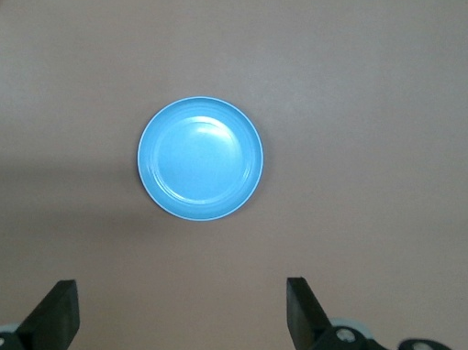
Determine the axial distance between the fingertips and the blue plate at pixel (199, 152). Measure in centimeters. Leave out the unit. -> 41.5
